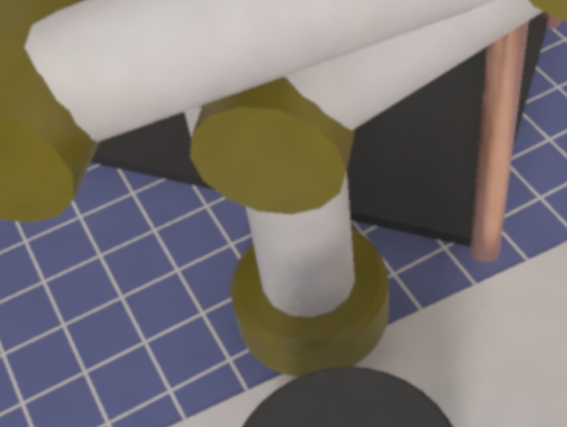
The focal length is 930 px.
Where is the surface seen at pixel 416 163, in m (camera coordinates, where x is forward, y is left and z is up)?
(0.573, -0.082, 0.031)

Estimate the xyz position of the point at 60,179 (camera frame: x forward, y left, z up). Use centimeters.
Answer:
(33.3, 7.8, 1.2)

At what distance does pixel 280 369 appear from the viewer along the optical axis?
1.614 feet

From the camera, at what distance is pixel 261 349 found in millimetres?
486

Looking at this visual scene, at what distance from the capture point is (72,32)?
0.323 m

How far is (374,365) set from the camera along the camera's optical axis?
0.496m

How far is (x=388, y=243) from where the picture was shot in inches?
21.55

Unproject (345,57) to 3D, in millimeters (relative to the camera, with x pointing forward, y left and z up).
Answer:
(339, -23, 57)

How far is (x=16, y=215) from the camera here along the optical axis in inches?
14.00

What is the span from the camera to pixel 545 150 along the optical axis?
22.84 inches

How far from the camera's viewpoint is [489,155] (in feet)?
1.520

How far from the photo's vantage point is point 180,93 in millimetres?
323
